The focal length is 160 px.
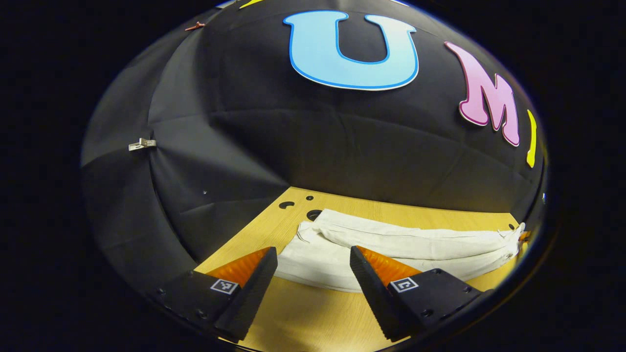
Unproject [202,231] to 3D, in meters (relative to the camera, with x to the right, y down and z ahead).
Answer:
(-0.400, 0.216, 0.436)

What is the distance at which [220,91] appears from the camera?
33.7 centimetres

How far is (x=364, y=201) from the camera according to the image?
459 mm

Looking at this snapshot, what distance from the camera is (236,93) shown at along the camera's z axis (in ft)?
1.098

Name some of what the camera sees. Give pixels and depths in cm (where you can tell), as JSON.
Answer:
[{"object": "small metal clip", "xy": [141, 144]}, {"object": "white trousers", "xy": [391, 247], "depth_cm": 25.9}, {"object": "wooden table", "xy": [313, 318]}]

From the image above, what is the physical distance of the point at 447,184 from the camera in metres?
0.320

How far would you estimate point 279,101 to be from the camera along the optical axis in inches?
13.04

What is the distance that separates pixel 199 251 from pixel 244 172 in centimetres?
39.1

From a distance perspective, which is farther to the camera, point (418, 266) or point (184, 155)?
point (184, 155)

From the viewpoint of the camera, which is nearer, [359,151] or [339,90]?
[339,90]

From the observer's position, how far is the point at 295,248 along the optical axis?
268 millimetres

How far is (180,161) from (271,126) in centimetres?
34.3

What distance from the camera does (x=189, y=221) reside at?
16.28 inches

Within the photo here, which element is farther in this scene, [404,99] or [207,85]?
[207,85]

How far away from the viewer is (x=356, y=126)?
1.054 ft

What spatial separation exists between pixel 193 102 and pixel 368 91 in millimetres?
513

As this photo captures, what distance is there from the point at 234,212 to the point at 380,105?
568 millimetres

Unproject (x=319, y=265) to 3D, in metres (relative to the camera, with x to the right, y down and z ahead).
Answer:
(0.011, 0.166, 0.229)
